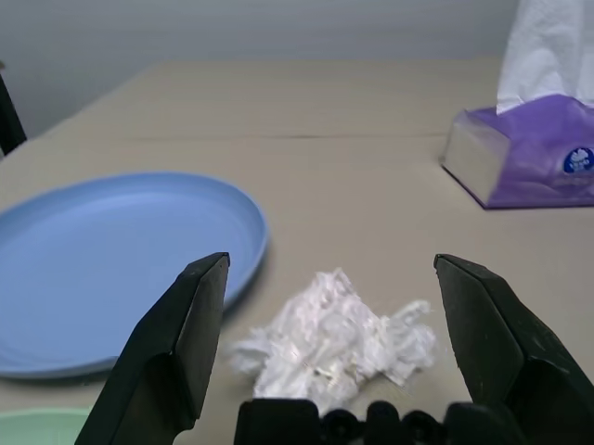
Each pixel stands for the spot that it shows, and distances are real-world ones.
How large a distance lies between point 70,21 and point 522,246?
122.5 cm

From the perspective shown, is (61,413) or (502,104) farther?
(502,104)

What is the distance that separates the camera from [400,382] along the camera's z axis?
165mm

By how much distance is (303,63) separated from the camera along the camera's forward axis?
89.3 centimetres

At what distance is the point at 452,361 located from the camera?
0.175m

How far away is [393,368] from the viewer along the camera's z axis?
17.0 centimetres

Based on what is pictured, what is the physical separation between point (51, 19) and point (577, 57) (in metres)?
1.228

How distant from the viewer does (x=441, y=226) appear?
0.908 feet

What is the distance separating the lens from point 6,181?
13.43 inches

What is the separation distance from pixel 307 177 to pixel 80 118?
1.255 feet

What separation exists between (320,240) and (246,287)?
69 millimetres

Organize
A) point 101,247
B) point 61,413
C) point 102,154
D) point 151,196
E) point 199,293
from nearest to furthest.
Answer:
point 199,293 < point 61,413 < point 101,247 < point 151,196 < point 102,154

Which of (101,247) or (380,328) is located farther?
(101,247)

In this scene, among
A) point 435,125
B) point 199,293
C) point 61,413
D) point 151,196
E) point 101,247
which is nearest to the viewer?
point 199,293

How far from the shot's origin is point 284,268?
235mm

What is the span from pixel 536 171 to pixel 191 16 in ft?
3.216

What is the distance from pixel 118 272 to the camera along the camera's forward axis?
0.739 feet

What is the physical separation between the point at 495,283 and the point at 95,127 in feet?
1.733

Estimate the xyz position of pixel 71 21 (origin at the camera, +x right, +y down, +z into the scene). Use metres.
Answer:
(-0.627, -0.564, 0.989)

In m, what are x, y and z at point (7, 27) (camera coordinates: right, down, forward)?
(-0.819, -0.561, 1.014)

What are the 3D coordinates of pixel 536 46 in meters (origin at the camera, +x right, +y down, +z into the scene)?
(0.193, -0.143, 0.286)

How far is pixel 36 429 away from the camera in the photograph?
0.146 metres

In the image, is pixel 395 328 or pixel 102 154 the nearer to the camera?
pixel 395 328
